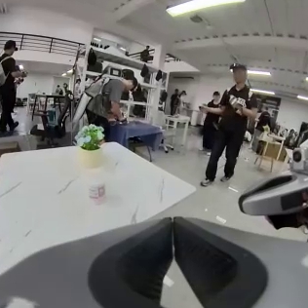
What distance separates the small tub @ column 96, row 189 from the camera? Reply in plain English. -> 0.41 m or so.
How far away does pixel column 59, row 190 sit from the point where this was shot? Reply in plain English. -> Estimated at 0.45 m.
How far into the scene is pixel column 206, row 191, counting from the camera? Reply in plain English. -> Roughly 1.96 m.
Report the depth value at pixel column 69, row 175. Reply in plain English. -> 0.56 m or so.
